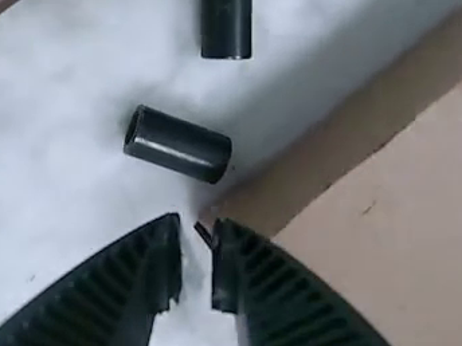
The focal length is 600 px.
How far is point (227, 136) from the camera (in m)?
0.223
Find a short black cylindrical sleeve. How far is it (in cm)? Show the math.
Location: (176, 144)
Edges: (128, 127), (227, 164)
Apparent span = sqrt((227 - 128)^2 + (164 - 127)^2) = 106 px
Real span: about 3.6 cm
Distance from the camera = focal length * real span / apparent span = 600 * 3.6 / 106 = 20.4 cm
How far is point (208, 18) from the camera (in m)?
0.206
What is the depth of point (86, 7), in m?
0.204
